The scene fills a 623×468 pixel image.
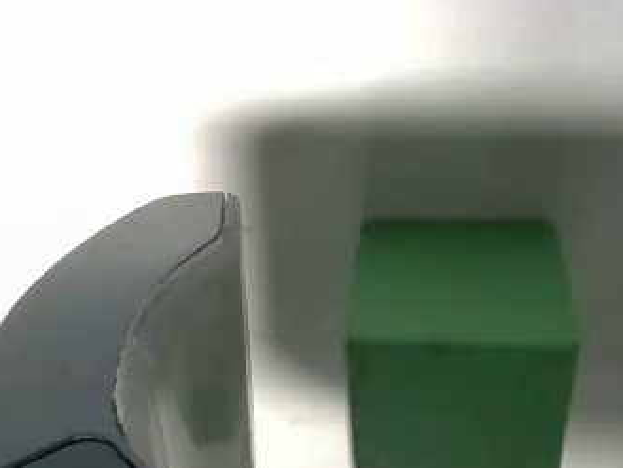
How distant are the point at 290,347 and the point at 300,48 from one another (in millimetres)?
78

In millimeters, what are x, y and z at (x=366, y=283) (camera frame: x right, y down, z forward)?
(10, 10, 143)

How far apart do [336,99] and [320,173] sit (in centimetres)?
1.7

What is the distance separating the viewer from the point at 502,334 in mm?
128

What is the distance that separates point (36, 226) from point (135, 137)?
0.129 feet

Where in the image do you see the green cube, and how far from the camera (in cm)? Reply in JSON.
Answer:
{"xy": [461, 355], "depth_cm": 12.8}

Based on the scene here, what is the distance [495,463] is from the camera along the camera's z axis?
13.7cm

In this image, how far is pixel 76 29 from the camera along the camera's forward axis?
0.147 meters

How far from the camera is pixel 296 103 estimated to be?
0.150 meters

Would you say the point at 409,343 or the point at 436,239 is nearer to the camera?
the point at 409,343

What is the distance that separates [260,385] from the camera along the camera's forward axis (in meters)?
0.197

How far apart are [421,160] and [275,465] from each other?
107 millimetres

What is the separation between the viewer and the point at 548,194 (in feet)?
0.507

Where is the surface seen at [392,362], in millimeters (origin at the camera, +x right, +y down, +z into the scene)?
(14, 22, 130)

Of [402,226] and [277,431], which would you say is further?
[277,431]

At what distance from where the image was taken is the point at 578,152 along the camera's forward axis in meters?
0.149

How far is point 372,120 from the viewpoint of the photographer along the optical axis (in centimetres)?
15.0

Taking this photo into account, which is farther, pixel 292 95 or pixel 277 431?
pixel 277 431
